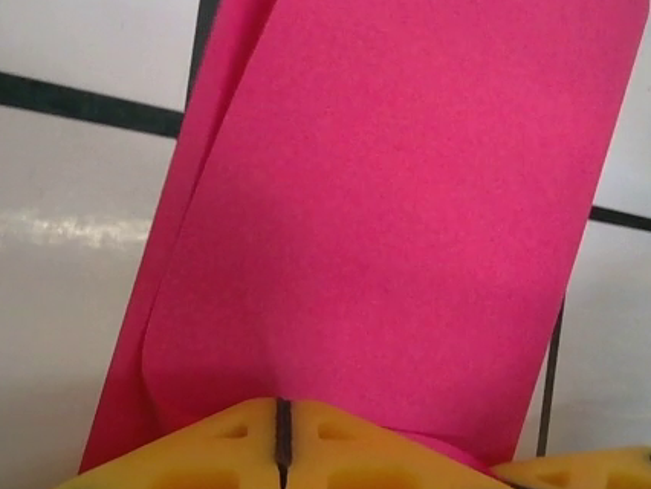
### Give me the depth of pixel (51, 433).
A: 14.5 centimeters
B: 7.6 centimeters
B: 7.6 centimeters

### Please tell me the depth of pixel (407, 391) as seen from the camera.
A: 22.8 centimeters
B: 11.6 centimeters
B: 11.6 centimeters

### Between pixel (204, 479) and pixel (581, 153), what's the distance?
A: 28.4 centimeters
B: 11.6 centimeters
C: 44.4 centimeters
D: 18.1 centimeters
B: 11.6 centimeters

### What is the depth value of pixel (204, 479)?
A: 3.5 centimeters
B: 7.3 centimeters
B: 7.3 centimeters

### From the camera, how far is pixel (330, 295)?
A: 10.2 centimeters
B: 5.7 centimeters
A: 10.2 centimeters

